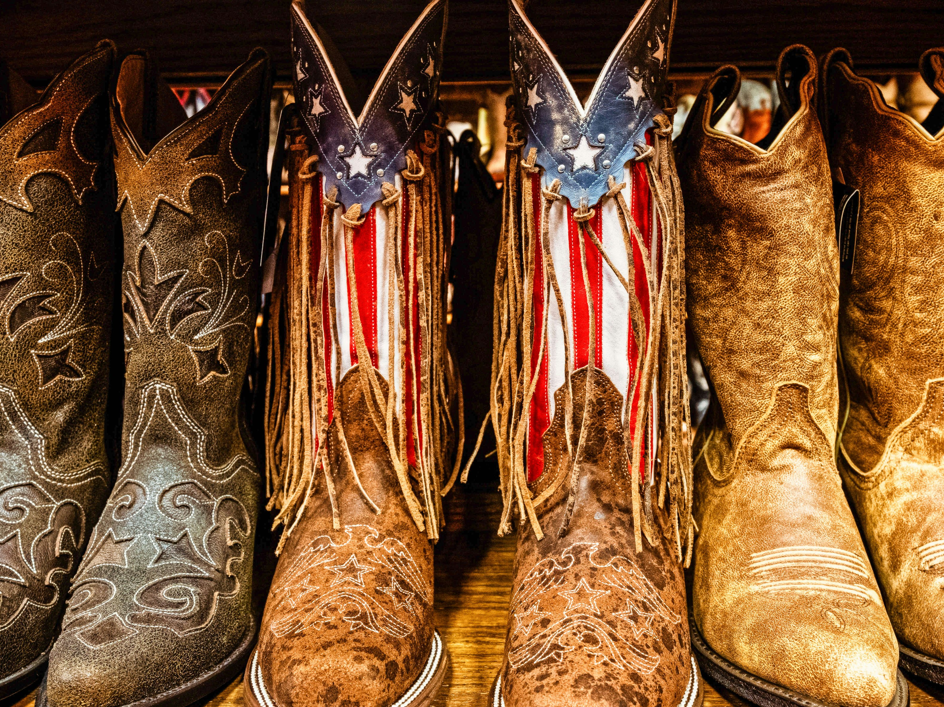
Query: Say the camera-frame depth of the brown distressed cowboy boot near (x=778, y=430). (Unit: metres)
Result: Approximately 0.466 m.
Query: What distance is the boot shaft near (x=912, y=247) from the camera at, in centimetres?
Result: Roughly 46.5 cm.
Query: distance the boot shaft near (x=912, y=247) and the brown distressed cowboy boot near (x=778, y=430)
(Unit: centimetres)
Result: Close to 12.6 cm.
